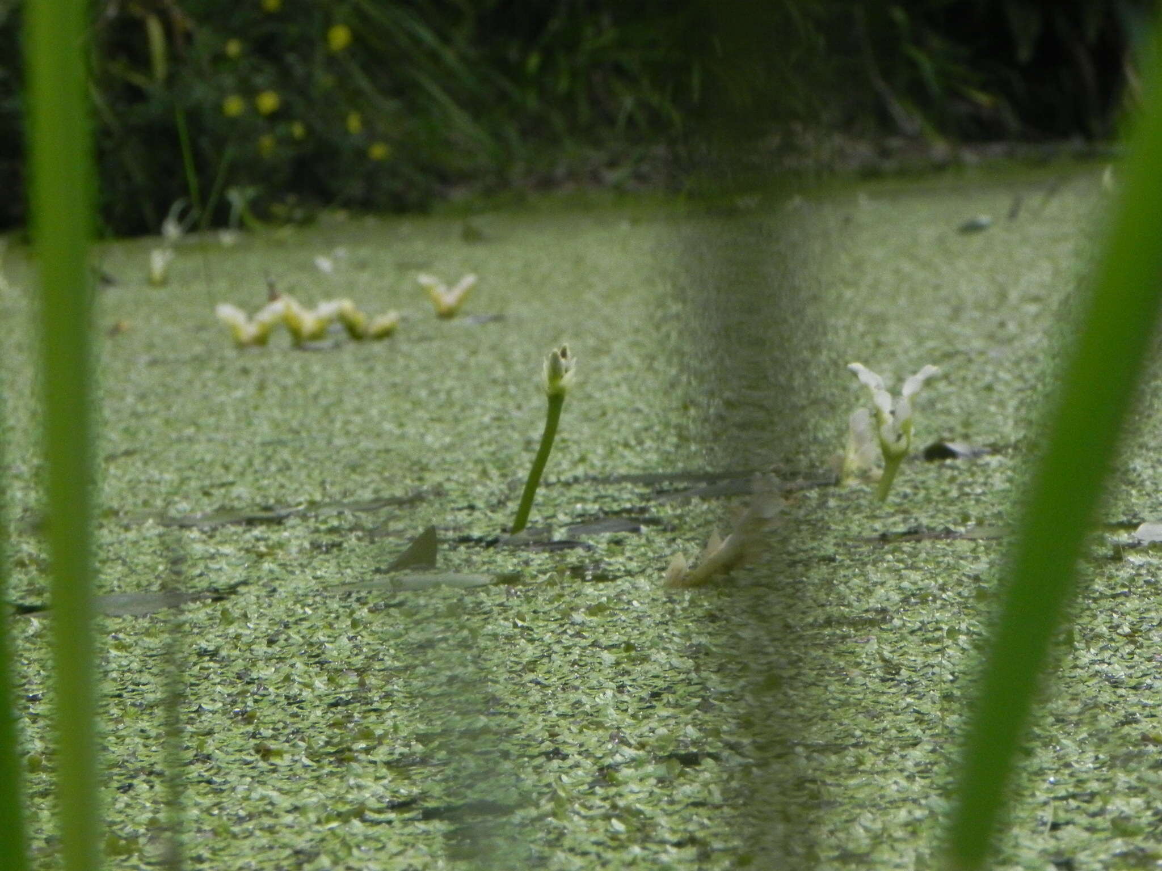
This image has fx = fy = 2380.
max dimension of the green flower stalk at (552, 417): 7.9 centimetres.
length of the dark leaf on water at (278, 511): 15.0 centimetres.
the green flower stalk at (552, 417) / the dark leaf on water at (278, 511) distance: 27.3 centimetres.
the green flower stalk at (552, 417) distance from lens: 98.1 centimetres.
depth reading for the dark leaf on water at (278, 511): 120.9 centimetres.
